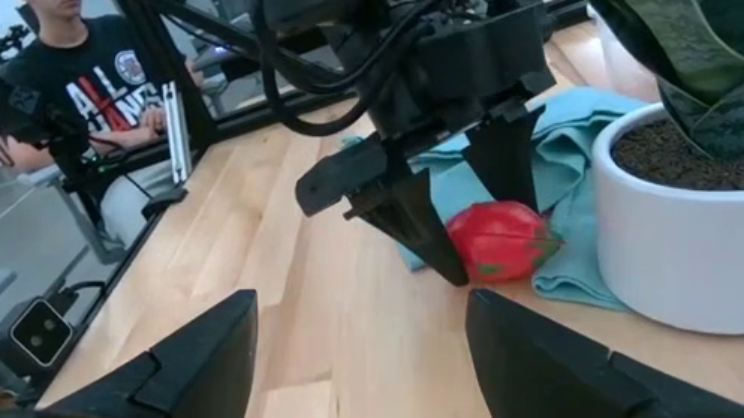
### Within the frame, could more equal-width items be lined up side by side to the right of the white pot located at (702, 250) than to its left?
No.

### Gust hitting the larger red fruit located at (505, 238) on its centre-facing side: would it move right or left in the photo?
Right.

